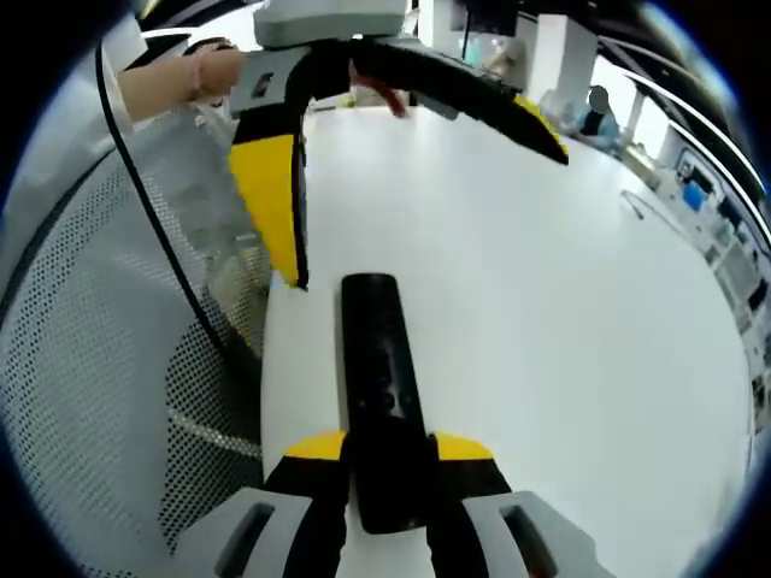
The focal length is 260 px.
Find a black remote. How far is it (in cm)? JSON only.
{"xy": [389, 446], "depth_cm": 10.2}
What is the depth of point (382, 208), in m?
0.230
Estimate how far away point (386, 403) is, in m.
0.114
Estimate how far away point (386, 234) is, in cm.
20.9
